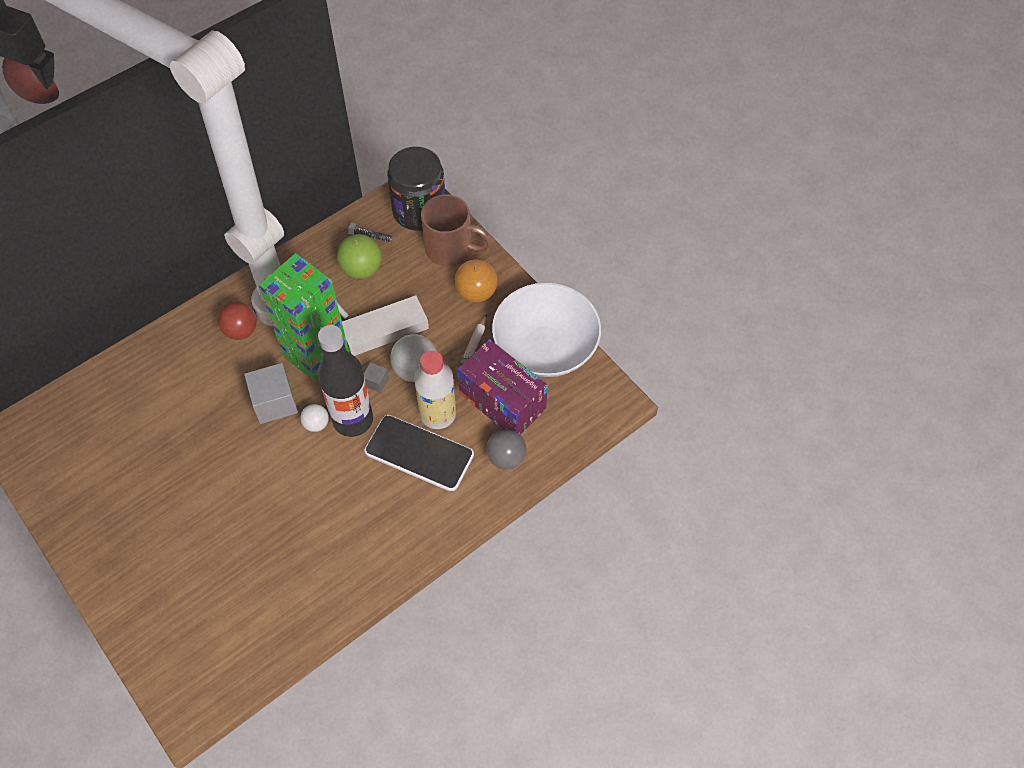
Question: what's the real distance the spot at pixel 487,550 to the box at 301,311
a) 0.98 m
b) 1.42 m
Answer: a) 0.98 m

Question: Given 1.1 m, is the jar at 413,184 nearer the camera than that?
a) Yes
b) No
Answer: b) No

Question: Which is nearer in depth, the spot at pixel 118,147 or the box at 301,311?
a) the box at 301,311
b) the spot at pixel 118,147
Answer: a) the box at 301,311

Question: Can you see whether the bowl at 547,328 or the spot at pixel 487,550 is farther from the camera?
a) the bowl at 547,328
b) the spot at pixel 487,550
Answer: b) the spot at pixel 487,550

Question: What's the distance to the spot at pixel 522,384 from the camera position?
a) 0.20 m
b) 1.52 m
c) 0.39 m
d) 0.77 m
Answer: b) 1.52 m

Question: In terms of distance from the camera, by what margin does the spot at pixel 611,339 exceed the spot at pixel 523,684?
a) 0.39 m
b) 0.82 m
c) 1.73 m
Answer: a) 0.39 m

Question: Which is nearest the camera out of the spot at pixel 547,397 and the spot at pixel 762,567?
a) the spot at pixel 762,567
b) the spot at pixel 547,397
Answer: b) the spot at pixel 547,397

